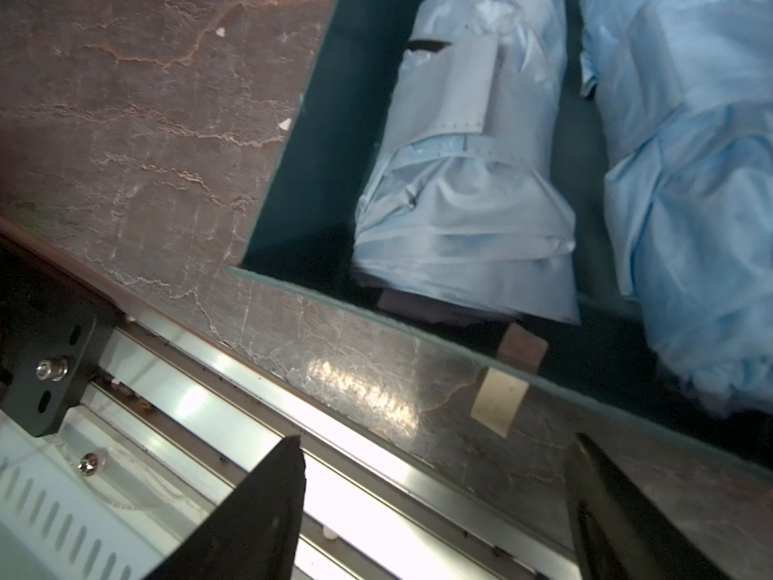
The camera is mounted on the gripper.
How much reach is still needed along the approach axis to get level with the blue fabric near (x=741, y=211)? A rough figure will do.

2 centimeters ahead.

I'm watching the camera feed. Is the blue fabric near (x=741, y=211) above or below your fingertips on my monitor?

In the image, the blue fabric near (x=741, y=211) is above the fingertips.

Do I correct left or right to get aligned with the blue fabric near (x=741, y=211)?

Right.

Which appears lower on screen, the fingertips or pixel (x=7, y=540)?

Pixel (x=7, y=540) is lower in the photo.

